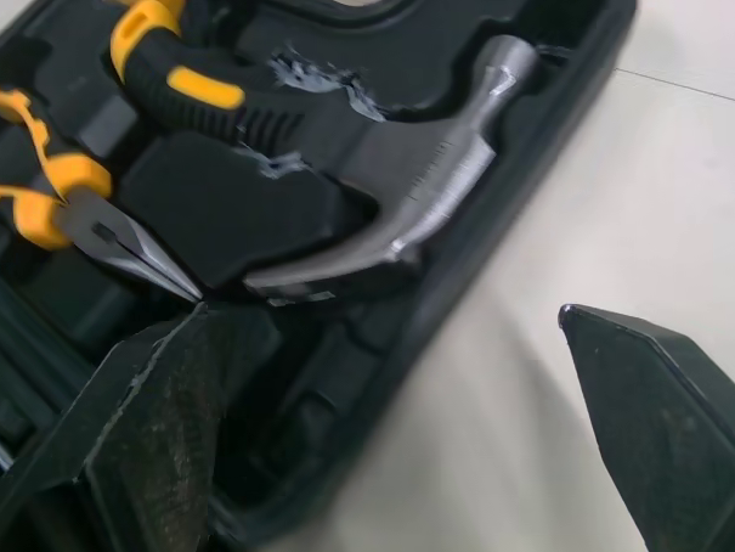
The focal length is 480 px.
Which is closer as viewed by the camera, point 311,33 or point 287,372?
point 287,372

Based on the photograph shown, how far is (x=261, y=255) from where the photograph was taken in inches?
5.27

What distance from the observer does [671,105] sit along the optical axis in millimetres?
152

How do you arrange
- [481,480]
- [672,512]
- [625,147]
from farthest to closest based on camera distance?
[625,147], [481,480], [672,512]

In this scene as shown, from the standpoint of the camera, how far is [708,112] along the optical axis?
5.86 inches

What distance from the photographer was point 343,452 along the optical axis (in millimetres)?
119

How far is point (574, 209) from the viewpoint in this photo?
0.145 metres

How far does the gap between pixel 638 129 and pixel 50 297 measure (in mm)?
199

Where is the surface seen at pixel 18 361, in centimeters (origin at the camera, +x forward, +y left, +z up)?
(14.6, 10.9, -2.7)

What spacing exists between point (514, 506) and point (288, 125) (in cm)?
12.7

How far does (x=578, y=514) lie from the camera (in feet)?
0.374

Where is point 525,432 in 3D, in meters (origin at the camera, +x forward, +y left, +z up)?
(0.125, -0.042, -0.041)

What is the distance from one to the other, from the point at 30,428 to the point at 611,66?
20.8 centimetres

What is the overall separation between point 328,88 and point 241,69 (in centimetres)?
3.7

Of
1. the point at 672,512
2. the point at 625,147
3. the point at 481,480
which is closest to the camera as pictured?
the point at 672,512

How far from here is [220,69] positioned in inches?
6.67

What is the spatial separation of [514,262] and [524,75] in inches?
2.17

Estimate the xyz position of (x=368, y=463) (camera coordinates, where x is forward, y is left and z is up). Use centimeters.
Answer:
(13.1, 0.0, -5.2)

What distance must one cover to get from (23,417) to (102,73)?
0.422 ft

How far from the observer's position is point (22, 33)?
20.5 cm

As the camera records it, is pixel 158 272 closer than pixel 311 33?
Yes

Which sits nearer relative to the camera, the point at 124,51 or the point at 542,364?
the point at 542,364

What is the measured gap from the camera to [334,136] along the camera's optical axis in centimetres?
14.5
